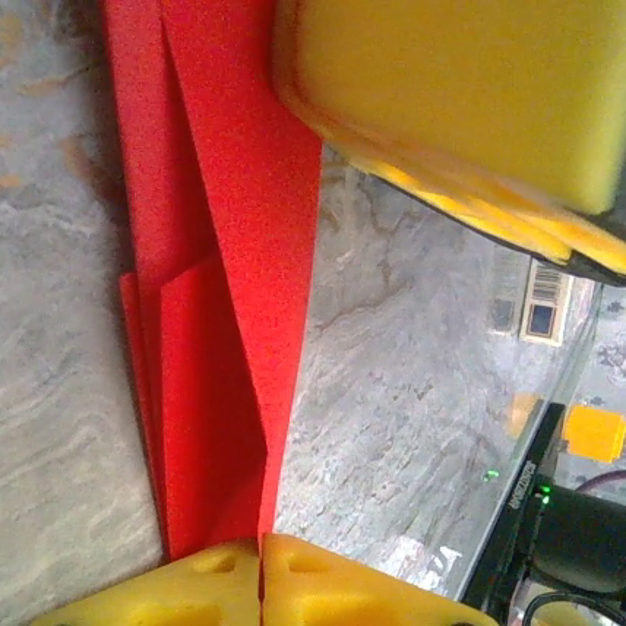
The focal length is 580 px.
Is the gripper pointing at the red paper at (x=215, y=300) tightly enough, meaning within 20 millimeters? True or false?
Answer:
false
